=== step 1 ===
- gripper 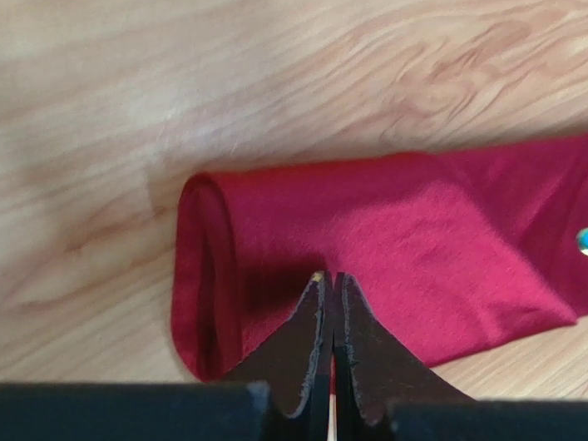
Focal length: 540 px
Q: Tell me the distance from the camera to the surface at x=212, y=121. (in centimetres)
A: 16.3
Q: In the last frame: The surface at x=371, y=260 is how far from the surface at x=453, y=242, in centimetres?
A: 3.5
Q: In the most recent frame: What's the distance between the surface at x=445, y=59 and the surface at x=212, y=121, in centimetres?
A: 9.2
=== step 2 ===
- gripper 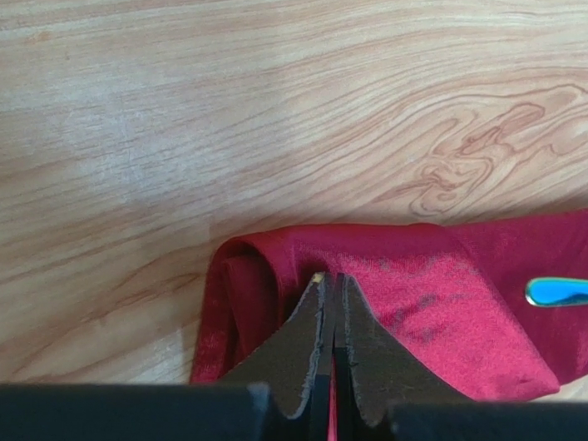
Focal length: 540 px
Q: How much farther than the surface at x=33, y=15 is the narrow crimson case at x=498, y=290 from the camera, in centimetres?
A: 9.5
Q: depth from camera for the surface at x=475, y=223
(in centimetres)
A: 20.6
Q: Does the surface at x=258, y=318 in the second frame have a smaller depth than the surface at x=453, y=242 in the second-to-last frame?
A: yes
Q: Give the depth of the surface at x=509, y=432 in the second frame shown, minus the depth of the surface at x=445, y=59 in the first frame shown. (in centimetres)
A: -16.5
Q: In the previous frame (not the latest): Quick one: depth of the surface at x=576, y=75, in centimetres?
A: 22.9
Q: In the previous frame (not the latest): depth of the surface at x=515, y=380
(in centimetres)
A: 25.0
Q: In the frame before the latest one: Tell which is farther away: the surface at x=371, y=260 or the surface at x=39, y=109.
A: surface at x=371, y=260
